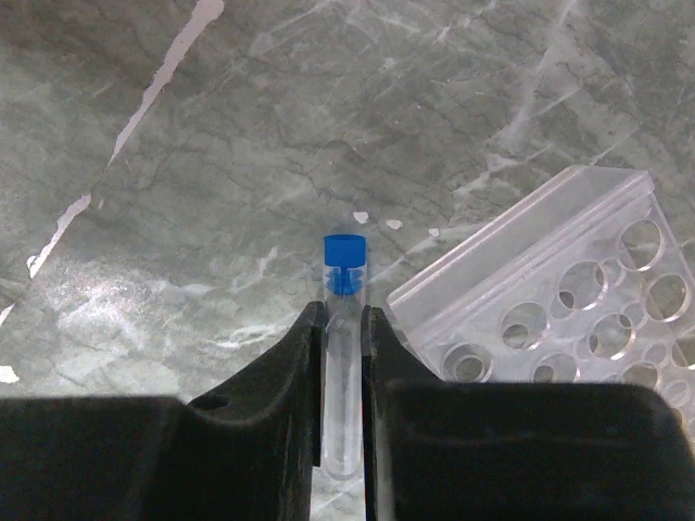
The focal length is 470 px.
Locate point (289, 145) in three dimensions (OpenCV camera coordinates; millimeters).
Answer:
(-17, -34, 141)

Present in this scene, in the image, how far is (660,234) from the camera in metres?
0.158

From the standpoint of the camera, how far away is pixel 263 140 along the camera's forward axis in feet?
0.458

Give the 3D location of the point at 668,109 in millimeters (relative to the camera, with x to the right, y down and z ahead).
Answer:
(105, -49, 148)

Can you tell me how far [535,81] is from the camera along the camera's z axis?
0.467 feet

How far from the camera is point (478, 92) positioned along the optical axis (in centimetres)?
14.2

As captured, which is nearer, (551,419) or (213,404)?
(551,419)

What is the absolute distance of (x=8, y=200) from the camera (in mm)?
137

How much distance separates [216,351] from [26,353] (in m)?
0.057

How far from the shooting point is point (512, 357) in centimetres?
16.5

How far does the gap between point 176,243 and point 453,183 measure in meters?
0.087

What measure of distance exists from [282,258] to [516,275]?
0.077 metres

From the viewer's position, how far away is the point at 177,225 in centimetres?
14.3

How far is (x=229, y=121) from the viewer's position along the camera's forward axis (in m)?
0.138

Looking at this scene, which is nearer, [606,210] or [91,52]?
[91,52]

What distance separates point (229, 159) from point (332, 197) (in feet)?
0.106
